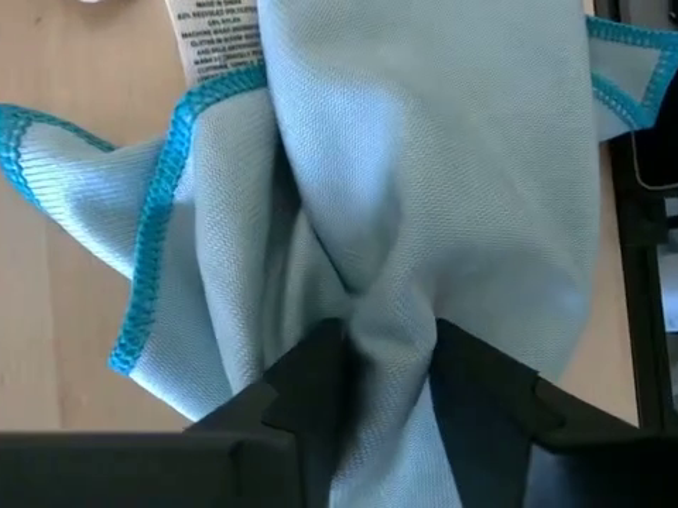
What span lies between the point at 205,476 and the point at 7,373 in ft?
0.30

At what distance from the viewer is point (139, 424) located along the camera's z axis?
0.361 ft

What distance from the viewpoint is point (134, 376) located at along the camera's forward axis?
0.10 m

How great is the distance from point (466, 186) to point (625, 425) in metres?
0.06

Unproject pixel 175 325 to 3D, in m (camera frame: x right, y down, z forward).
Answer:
(-0.036, 0.016, 0.103)

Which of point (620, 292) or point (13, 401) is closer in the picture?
point (13, 401)

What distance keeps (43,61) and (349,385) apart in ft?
0.34

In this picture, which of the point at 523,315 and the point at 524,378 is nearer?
the point at 524,378

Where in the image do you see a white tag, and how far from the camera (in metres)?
[221, 28], 0.108 metres

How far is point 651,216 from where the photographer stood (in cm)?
16.7

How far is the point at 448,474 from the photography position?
103mm

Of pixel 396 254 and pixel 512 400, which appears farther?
pixel 396 254

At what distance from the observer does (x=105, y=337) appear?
0.11 metres

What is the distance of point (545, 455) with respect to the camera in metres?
0.05

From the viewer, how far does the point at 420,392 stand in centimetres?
9.6

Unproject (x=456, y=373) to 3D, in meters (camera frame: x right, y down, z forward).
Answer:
(0.021, 0.022, 0.082)

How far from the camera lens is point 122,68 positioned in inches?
4.48

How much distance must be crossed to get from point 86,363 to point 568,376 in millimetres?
154
